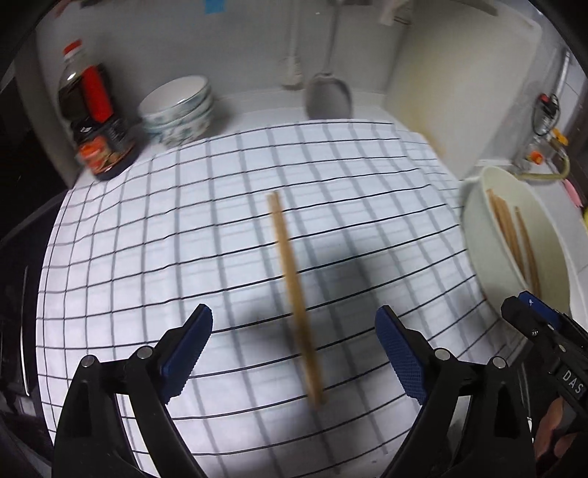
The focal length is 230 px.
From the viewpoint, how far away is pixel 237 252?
0.234 m

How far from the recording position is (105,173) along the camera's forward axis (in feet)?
0.867

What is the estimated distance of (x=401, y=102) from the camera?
39.9 centimetres

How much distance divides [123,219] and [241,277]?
193 millimetres

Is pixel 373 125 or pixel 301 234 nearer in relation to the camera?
pixel 301 234

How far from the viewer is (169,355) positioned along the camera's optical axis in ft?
0.220

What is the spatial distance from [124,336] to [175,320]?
0.225 feet

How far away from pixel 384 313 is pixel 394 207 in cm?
22.3

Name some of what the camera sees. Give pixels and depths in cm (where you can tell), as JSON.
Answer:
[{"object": "pale board", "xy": [459, 92]}, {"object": "metal ladle", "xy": [327, 95], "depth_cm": 32.4}, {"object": "dark sauce bottle", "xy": [95, 121]}, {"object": "checked cloth", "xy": [183, 220], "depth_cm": 24.8}]

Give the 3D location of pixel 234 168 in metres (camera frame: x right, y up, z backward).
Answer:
(-0.082, 0.108, -0.294)

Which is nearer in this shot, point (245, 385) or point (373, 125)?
point (245, 385)

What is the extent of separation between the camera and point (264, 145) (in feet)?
1.018

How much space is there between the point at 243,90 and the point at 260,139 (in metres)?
0.154

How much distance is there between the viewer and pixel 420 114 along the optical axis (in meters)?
0.366

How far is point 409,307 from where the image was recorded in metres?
0.215

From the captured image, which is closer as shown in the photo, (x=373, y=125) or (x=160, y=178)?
(x=160, y=178)

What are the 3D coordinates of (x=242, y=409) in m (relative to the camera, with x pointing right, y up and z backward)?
(-0.044, -0.142, -0.155)

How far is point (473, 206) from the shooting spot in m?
0.240
